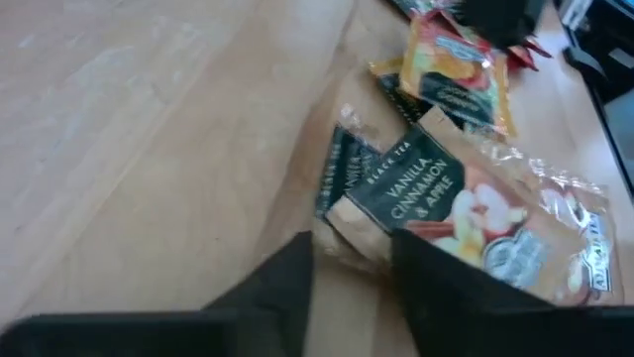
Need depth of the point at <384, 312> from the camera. 0.108 m
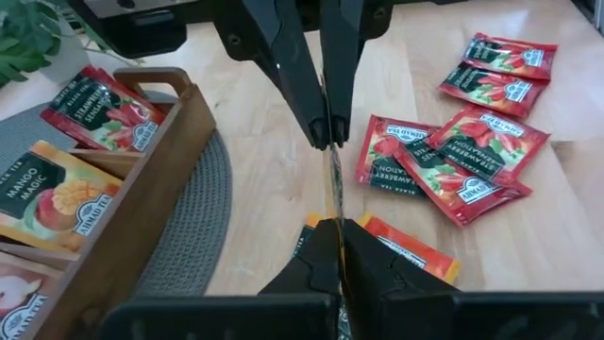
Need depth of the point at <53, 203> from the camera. 0.208 m
